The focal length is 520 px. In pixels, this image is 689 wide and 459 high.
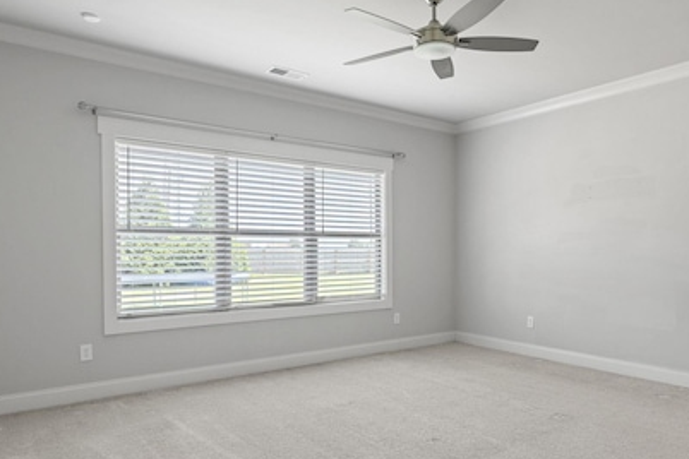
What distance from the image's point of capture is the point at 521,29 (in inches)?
136

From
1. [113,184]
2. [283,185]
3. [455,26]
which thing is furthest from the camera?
[283,185]

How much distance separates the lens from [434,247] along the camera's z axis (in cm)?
605

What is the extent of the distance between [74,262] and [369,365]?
103 inches

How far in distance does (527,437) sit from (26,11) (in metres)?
4.11

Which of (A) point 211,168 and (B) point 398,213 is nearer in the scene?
(A) point 211,168

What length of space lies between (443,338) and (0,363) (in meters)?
4.23

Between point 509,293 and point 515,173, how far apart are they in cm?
131

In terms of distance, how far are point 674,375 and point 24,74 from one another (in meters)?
5.46

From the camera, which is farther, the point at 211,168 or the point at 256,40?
the point at 211,168

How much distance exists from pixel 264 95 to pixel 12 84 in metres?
1.88

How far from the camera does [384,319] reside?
561cm

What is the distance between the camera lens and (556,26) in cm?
339

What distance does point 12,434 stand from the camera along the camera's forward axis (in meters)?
3.34

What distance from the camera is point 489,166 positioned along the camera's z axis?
581 centimetres

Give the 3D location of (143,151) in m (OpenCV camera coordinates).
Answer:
(-1.58, -0.61, 4.36)

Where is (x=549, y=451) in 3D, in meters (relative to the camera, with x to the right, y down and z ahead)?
(1.16, 1.26, 2.74)

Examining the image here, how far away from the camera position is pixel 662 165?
4.18 meters

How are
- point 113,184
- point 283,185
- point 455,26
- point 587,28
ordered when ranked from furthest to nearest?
point 283,185
point 113,184
point 587,28
point 455,26

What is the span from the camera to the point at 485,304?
578cm

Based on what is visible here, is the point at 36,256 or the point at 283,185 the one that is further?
the point at 283,185

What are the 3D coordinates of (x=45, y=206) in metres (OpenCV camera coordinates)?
(-2.10, -0.15, 3.95)

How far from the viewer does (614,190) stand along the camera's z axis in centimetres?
455
